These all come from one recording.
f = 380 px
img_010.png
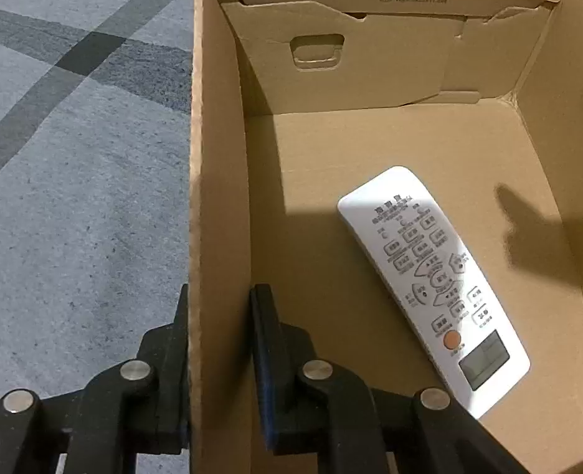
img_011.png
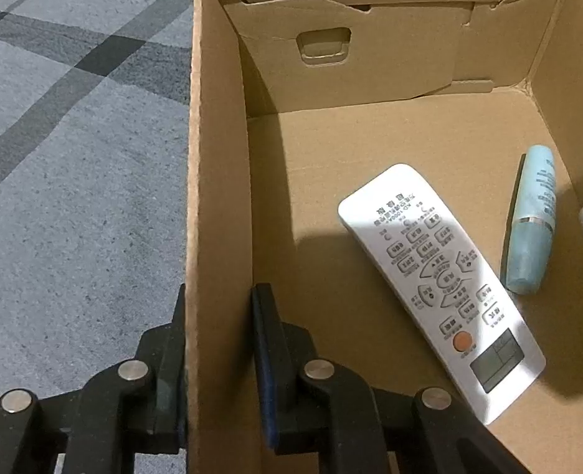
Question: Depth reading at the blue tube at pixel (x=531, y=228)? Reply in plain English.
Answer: Its depth is about 17.7 centimeters.

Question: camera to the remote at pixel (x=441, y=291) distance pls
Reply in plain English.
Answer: Estimated at 17.0 centimeters.

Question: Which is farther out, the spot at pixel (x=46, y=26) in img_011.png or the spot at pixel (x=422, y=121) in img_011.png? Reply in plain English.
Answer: The spot at pixel (x=46, y=26) in img_011.png, I'd say.

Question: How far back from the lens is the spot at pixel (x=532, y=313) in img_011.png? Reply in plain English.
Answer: I'd estimate 17.5 centimeters.

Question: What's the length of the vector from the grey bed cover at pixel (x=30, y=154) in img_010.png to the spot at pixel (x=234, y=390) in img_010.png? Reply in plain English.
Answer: Best guess: 25.1 centimeters.

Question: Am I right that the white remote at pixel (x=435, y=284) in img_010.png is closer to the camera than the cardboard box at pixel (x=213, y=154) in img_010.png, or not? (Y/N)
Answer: N.

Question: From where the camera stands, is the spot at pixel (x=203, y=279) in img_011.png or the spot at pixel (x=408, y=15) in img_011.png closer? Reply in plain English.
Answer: The spot at pixel (x=203, y=279) in img_011.png, it seems.

